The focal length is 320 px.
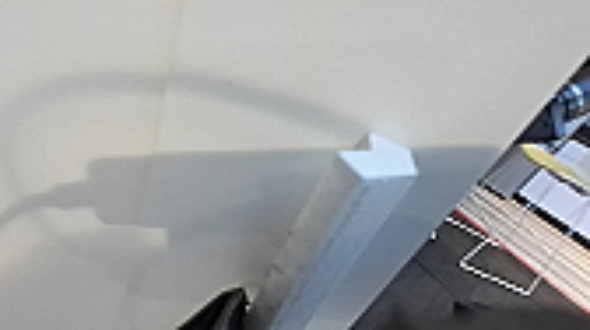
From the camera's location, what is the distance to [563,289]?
7.528 ft

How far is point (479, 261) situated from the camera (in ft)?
7.24

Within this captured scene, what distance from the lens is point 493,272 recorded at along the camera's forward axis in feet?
7.12

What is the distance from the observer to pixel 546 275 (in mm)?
2359

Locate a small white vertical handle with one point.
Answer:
(352,219)

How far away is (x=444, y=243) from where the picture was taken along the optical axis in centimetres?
220.8

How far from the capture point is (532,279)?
7.502 ft
